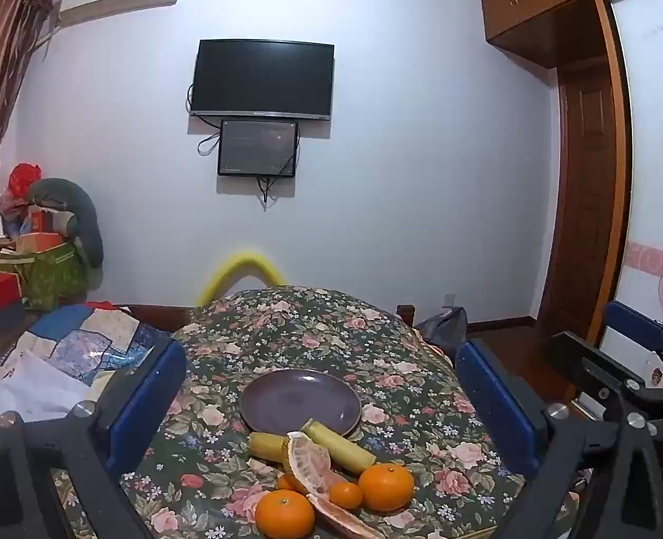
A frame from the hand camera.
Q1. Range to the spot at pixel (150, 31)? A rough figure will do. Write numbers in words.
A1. One hundred twenty-five centimetres.

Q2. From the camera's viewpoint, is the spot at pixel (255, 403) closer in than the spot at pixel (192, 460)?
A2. No.

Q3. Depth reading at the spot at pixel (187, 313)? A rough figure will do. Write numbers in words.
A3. One hundred nine centimetres.

